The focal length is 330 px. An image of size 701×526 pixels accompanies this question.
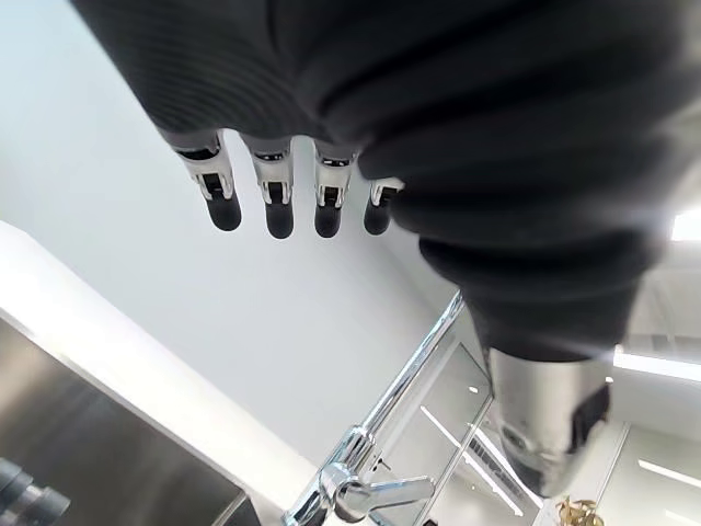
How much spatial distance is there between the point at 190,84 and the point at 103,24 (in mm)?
19

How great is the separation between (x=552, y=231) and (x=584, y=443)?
0.125 meters

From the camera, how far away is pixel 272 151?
0.418ft

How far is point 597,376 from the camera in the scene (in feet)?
0.343

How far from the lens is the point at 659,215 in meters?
0.066

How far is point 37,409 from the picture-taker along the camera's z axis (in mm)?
254

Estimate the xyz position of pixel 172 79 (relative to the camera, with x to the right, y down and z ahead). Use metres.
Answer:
(-0.044, -0.045, 0.077)

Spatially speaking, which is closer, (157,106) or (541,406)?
(157,106)

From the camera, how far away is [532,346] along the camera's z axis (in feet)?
0.317

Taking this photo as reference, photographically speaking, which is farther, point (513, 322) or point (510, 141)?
point (513, 322)

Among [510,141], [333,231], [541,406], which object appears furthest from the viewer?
[333,231]

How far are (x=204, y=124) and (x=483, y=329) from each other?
9.9 cm

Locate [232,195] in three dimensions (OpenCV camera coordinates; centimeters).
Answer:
(-6.1, -3.6, 15.9)

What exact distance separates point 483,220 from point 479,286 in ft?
0.070

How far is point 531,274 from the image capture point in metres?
0.075

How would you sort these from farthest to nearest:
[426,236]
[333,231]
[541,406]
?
[333,231], [541,406], [426,236]

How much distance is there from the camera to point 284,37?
0.062 meters

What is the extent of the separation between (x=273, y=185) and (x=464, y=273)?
4.39 inches

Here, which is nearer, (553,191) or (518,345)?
(553,191)

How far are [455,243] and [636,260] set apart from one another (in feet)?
0.124

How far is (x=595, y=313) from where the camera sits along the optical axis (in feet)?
0.269

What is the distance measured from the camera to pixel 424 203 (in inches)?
3.01

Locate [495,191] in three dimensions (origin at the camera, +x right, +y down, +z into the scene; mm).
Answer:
(26, -16, 65)
